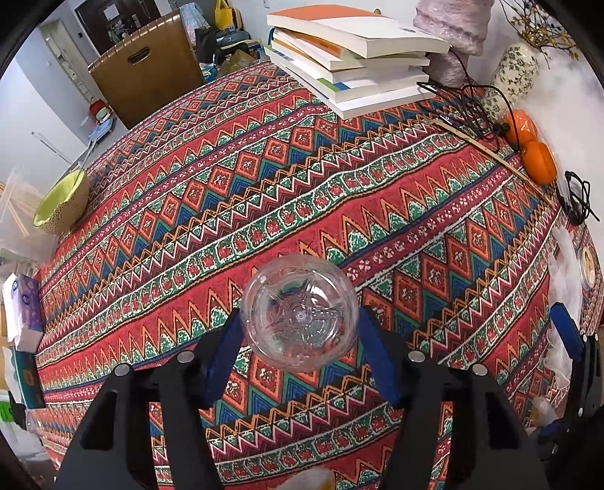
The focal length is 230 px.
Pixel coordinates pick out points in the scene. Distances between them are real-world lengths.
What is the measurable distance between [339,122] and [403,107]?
107 millimetres

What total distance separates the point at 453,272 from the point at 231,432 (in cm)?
25.9

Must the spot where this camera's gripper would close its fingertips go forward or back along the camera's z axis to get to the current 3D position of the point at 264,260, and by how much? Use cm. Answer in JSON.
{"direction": "forward", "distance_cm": 7.9}

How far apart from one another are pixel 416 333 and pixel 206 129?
0.359 m

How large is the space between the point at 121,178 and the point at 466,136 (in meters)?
0.520

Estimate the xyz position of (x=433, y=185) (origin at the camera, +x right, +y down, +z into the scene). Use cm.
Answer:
(14.7, -7.6, 21.9)

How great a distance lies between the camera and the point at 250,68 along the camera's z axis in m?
0.336

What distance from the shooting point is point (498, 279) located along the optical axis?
0.178 meters

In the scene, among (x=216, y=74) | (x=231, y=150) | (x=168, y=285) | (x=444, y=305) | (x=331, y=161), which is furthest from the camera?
(x=216, y=74)

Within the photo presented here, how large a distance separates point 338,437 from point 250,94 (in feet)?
1.490

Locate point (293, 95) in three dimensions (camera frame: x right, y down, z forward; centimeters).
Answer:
(-1.0, -23.1, 28.4)

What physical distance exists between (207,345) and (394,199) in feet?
0.689

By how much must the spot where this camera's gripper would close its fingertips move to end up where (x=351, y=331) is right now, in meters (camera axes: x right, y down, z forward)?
(0.024, 0.001, -0.031)

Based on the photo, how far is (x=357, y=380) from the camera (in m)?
0.170

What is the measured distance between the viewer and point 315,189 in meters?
0.228

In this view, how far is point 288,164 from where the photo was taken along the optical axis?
242 millimetres

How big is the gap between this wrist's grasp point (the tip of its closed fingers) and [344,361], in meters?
0.080

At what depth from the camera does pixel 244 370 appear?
0.181 meters

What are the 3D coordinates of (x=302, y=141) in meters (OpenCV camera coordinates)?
(0.003, -0.131, 0.251)

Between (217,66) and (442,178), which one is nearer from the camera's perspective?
(442,178)

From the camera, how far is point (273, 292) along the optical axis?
10.3 centimetres

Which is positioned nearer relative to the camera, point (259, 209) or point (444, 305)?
point (444, 305)

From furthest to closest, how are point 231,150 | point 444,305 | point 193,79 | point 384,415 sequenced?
point 193,79, point 231,150, point 444,305, point 384,415

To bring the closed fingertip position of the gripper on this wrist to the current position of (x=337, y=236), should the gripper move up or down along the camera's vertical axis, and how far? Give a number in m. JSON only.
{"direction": "up", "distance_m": 0.051}

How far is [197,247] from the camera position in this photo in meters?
0.221

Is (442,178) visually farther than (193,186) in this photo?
No

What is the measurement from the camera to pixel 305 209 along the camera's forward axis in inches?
8.73
